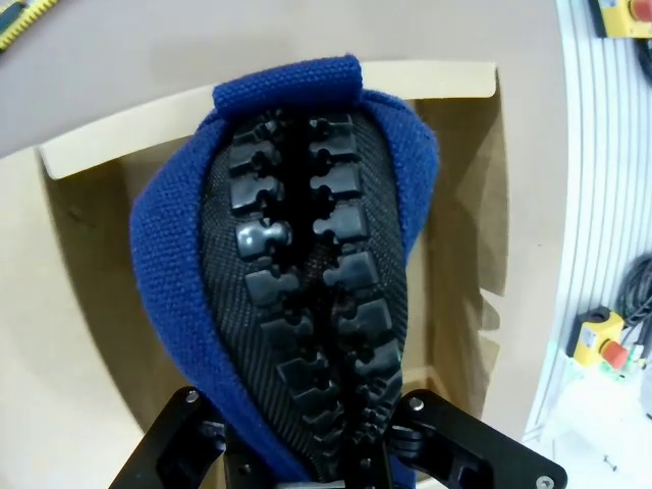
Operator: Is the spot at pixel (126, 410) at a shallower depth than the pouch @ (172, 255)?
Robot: no
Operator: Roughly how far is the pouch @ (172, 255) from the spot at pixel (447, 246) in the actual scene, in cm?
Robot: 17.9cm
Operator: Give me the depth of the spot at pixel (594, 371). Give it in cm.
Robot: 50.5cm
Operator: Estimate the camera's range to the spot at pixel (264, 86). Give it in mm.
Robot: 66mm
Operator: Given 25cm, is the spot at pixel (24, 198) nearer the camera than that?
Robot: yes
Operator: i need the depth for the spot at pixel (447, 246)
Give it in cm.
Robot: 21.1cm
